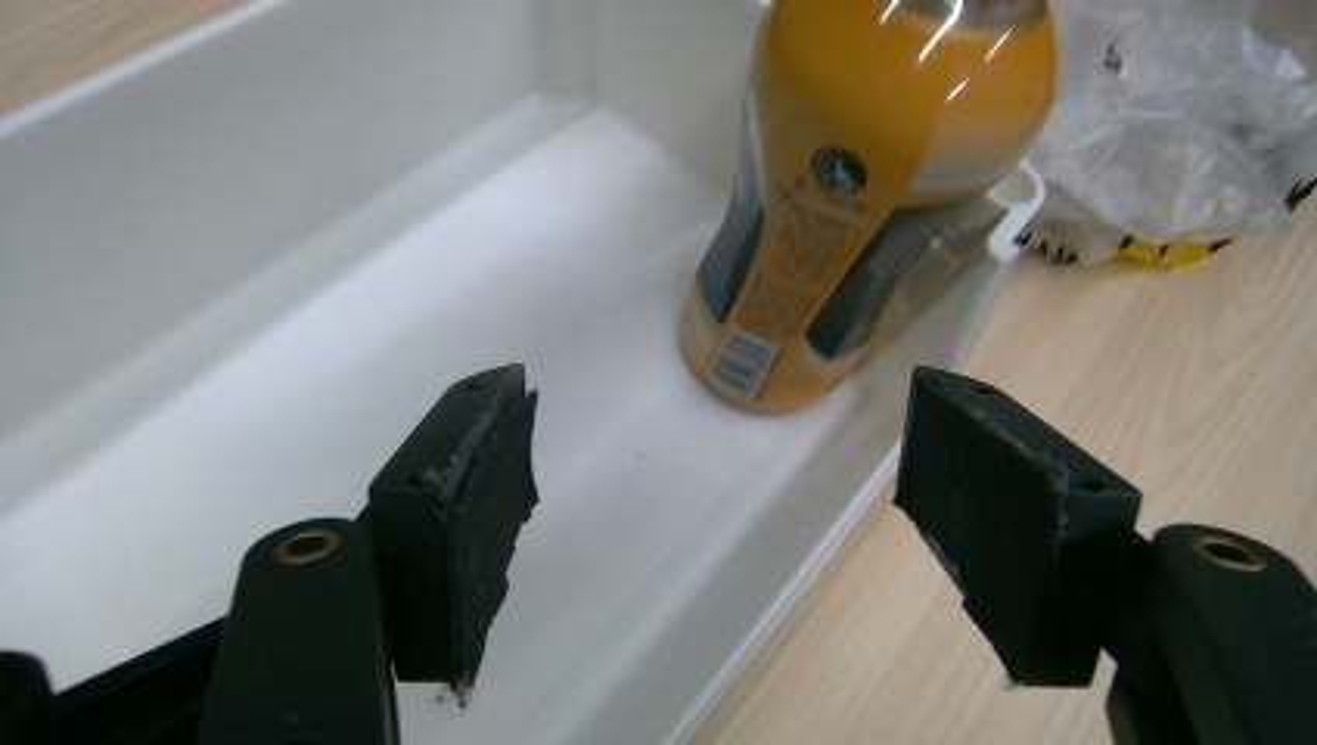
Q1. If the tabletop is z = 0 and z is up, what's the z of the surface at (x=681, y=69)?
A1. Roughly 4.2 centimeters

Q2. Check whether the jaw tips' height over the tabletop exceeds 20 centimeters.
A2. No

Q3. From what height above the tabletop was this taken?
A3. Roughly 20.7 centimeters

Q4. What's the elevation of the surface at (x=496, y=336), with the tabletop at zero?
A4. Roughly 0.0 centimeters

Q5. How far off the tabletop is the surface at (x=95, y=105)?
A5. Roughly 7.6 centimeters

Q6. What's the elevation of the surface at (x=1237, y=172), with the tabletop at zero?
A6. Roughly 6.5 centimeters

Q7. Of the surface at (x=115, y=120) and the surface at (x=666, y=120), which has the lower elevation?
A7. The surface at (x=666, y=120)

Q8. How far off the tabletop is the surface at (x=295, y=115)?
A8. Roughly 4.8 centimeters

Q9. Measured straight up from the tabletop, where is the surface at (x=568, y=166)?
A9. Roughly 0.0 centimeters

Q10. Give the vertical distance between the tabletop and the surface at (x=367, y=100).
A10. Roughly 4.0 centimeters

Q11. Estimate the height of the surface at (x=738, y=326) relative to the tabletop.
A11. Roughly 4.3 centimeters

